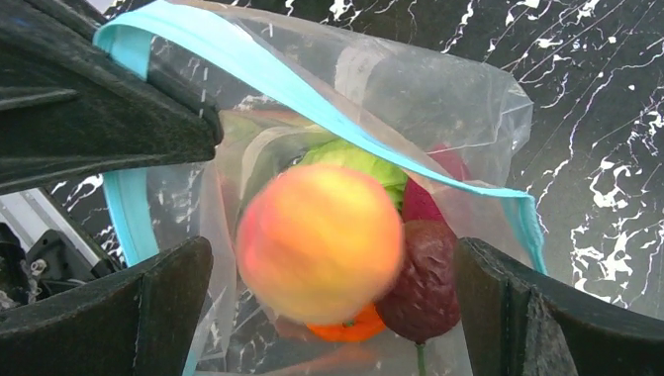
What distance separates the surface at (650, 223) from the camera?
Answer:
Roughly 31.7 centimetres from the viewpoint.
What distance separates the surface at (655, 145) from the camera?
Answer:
Roughly 33.2 centimetres from the viewpoint.
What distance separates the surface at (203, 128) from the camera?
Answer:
Roughly 11.8 centimetres from the viewpoint.
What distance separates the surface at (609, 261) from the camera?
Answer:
Roughly 31.8 centimetres from the viewpoint.
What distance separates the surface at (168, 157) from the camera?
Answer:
Roughly 12.2 centimetres from the viewpoint.
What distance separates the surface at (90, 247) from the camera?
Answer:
Roughly 44.8 centimetres from the viewpoint.
